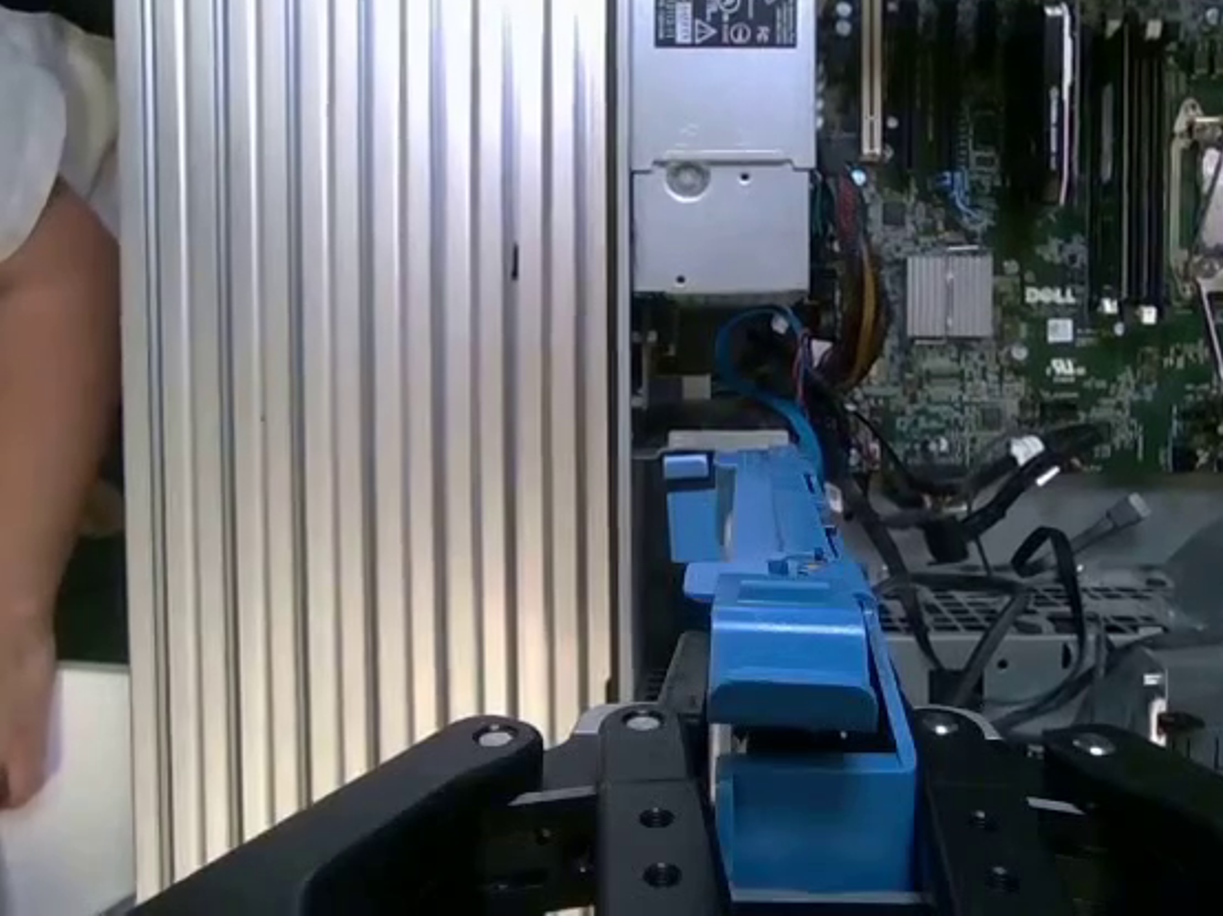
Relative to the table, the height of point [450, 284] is 0.0 cm.
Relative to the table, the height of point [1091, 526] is 1.9 cm.
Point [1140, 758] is 37.8 cm above the table.
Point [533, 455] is 0.0 cm above the table.
